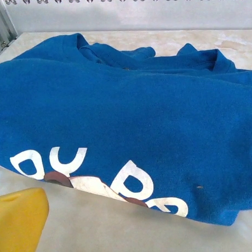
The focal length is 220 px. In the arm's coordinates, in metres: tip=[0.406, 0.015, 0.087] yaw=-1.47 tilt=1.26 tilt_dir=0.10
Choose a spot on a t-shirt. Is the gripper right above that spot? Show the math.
T-shirt: pixel (128, 137)
Where the gripper would land: (153, 250)
Error right in the image ≈ -0.019 m
Error up in the image ≈ 0.062 m
Image right, in the arm's axes = (cos(yaw), sin(yaw)) = (cos(-1.47), sin(-1.47)) = (0.101, -0.995)
Image up, in the arm's axes = (-sin(yaw), cos(yaw)) = (0.995, 0.101)
Move = error right × image right + error up × image up = -0.019 × (0.101, -0.995) + 0.062 × (0.995, 0.101) = (0.060, 0.025) m
New position = tip + move = (0.406, 0.015) + (0.060, 0.025) = (0.466, 0.040) m
Distance to move = √(0.060² + 0.025²) = 0.065 m
Lined up (within 0.02 m)? 0.065 ≥ 0.02, so no
